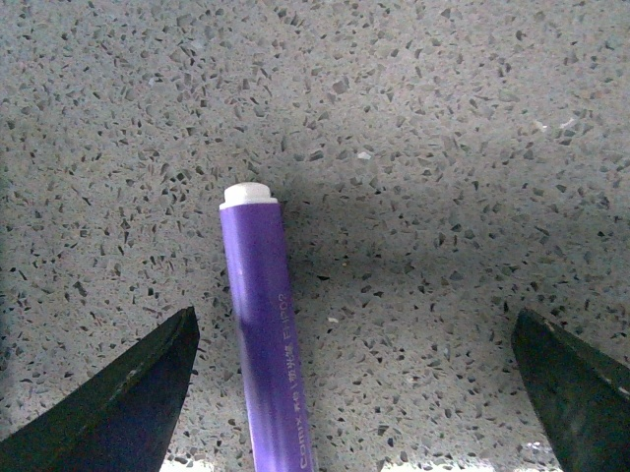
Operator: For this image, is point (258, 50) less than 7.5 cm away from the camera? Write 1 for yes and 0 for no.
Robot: 0
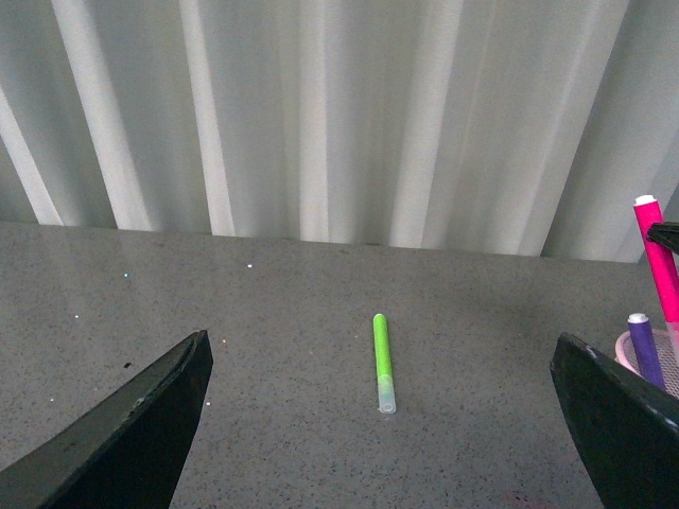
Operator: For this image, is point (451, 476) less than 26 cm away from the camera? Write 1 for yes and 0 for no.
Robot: 0
